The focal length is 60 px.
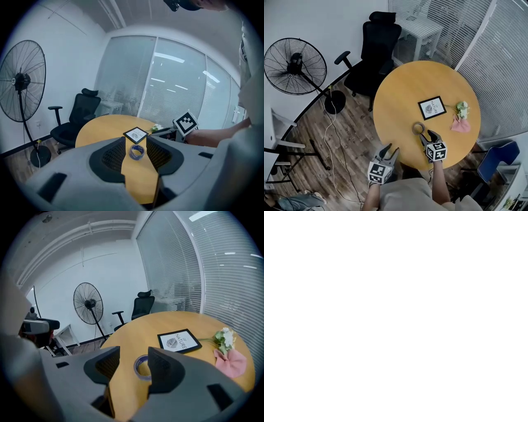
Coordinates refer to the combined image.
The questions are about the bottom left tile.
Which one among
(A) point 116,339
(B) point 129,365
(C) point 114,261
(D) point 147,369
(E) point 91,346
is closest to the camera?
(D) point 147,369

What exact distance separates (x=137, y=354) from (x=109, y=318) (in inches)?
53.68

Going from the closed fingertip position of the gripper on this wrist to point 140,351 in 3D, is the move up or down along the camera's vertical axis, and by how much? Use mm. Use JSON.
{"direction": "down", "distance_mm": 122}

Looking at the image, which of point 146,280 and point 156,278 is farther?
point 146,280

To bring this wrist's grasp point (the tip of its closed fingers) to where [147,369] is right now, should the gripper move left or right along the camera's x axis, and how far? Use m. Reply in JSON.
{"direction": "right", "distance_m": 0.065}

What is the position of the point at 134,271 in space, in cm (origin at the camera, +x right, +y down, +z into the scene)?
(3.8, -105.2, 126.0)

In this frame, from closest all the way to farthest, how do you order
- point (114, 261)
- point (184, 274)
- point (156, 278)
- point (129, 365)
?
point (129, 365), point (184, 274), point (156, 278), point (114, 261)

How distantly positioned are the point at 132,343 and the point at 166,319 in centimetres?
37.9

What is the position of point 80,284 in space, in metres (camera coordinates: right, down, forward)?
(-0.887, -0.544, 0.801)

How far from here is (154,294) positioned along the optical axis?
116.9cm

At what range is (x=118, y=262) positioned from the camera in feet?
3.763

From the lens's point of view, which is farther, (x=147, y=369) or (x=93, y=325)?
(x=93, y=325)

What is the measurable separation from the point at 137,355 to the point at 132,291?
4.492ft

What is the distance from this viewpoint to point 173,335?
31.9 cm

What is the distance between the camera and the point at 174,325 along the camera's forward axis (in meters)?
0.415

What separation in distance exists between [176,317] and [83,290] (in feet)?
4.523

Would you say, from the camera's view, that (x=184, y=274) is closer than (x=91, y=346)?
Yes

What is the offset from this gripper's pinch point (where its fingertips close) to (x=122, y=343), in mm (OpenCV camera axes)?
(-58, 115, 268)

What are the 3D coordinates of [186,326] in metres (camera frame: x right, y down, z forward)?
(0.379, 0.070, 0.354)

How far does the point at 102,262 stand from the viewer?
1069mm

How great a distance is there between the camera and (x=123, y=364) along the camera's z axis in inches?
9.58

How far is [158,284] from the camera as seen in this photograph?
0.970 meters

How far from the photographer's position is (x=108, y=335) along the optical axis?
1.632 metres

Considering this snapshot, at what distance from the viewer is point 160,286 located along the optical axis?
949 mm

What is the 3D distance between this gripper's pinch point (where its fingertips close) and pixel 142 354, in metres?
0.220

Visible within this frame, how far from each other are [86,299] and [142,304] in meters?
1.043

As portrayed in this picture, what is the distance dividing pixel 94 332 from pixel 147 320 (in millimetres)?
1563
